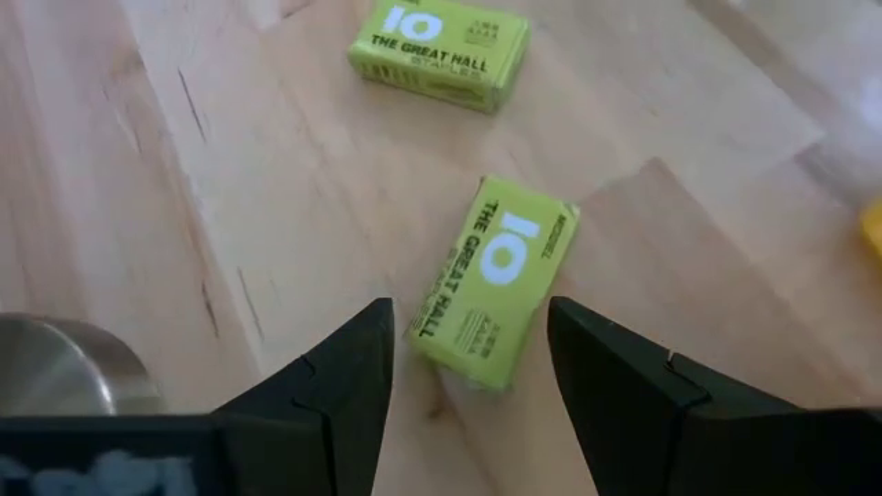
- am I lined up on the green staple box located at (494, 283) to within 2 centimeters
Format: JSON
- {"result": true}
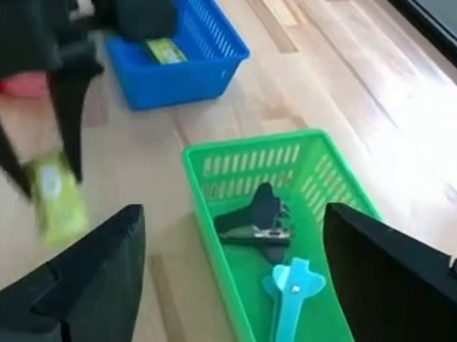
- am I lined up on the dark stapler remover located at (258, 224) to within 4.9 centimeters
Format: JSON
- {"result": false}
